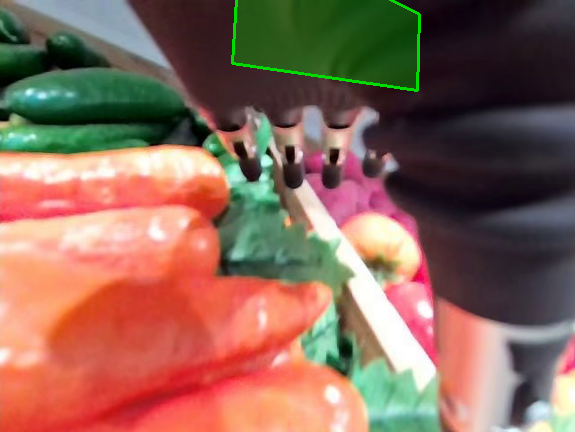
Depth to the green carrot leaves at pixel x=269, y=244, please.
13.0 centimeters
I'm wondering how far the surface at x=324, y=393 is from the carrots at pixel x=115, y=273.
6.5 centimeters
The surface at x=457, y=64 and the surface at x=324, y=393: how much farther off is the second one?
3.3 centimeters
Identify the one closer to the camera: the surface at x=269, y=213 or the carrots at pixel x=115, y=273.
the carrots at pixel x=115, y=273
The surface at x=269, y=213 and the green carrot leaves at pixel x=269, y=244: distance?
2.0 centimeters
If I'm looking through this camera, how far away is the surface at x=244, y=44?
6.7 centimeters
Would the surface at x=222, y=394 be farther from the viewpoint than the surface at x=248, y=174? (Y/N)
N
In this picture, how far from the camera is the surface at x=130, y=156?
10.6 centimeters
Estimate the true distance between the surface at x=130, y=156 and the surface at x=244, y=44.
6.7 centimeters
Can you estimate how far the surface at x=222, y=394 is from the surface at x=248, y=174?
11.1 centimeters
